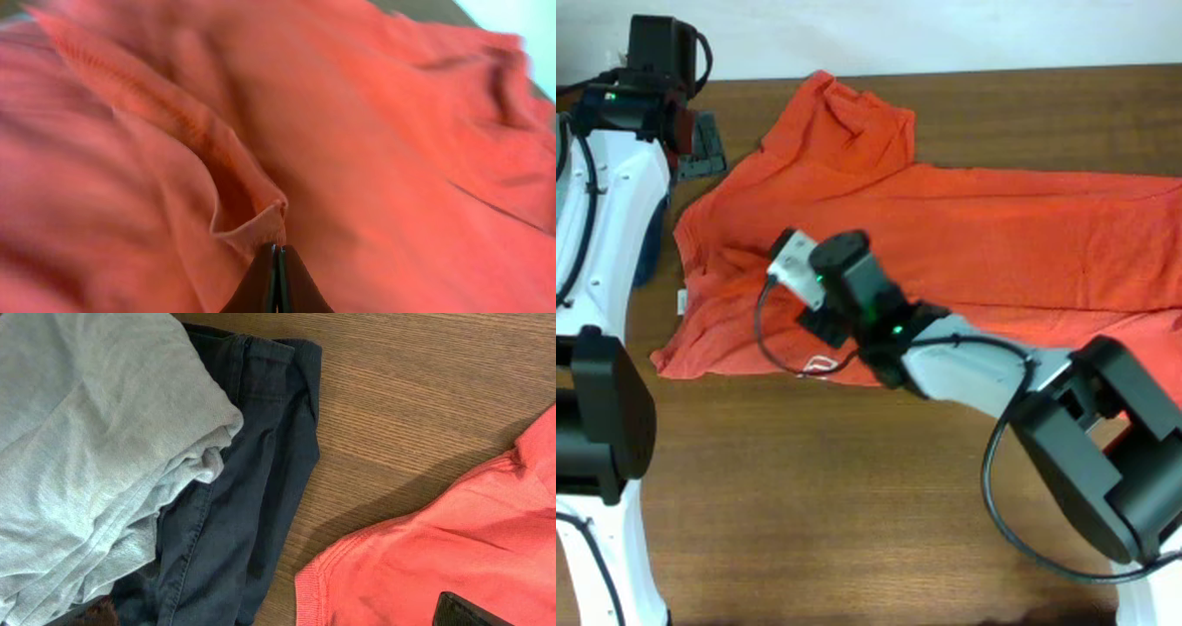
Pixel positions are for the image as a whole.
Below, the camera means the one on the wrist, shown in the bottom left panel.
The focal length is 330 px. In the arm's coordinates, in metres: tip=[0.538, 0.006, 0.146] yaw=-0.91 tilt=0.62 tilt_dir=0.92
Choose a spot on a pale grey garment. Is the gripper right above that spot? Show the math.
Pale grey garment: pixel (65, 464)
Spot straight below the gripper: (312, 571)
Gap right in the picture ~ -0.131 m
Gap up in the picture ~ 0.061 m
Picture right, in the arm's axes = (cos(yaw), sin(yaw)) = (cos(-0.91), sin(-0.91)) = (0.614, -0.790)
Picture up, in the arm's axes = (-sin(yaw), cos(yaw)) = (0.790, 0.614)
Move = gap right * picture right + gap up * picture up = -0.131 * (0.614, -0.790) + 0.061 * (0.790, 0.614) = (-0.032, 0.141) m
New position = tip + move = (0.538, 0.006) + (-0.032, 0.141) = (0.506, 0.147) m
Distance to move = sqrt((-0.032)**2 + 0.141**2) = 0.145 m
Lined up (within 0.02 m)? 0.145 >= 0.02, so no
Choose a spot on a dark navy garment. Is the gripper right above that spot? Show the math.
Dark navy garment: pixel (227, 515)
Spot straight below the gripper: (312, 571)
Gap right in the picture ~ -0.052 m
Gap up in the picture ~ 0.037 m
Picture right, in the arm's axes = (cos(yaw), sin(yaw)) = (cos(-0.91), sin(-0.91)) = (0.614, -0.790)
Picture up, in the arm's axes = (-sin(yaw), cos(yaw)) = (0.790, 0.614)
Move = gap right * picture right + gap up * picture up = -0.052 * (0.614, -0.790) + 0.037 * (0.790, 0.614) = (-0.003, 0.064) m
New position = tip + move = (0.538, 0.006) + (-0.003, 0.064) = (0.535, 0.070) m
Distance to move = sqrt((-0.003)**2 + 0.064**2) = 0.064 m
Lined up (within 0.02 m)? 0.064 >= 0.02, so no
